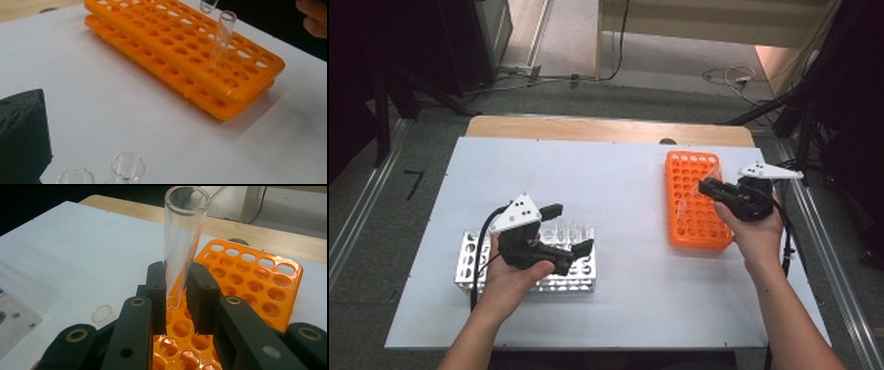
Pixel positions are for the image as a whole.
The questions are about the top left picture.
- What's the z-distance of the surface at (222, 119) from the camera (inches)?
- Roughly 13.2 inches.
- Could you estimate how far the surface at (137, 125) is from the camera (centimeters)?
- It's about 32.5 centimeters away.
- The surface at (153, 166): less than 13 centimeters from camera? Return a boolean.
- false
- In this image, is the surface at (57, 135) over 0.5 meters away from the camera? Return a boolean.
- false
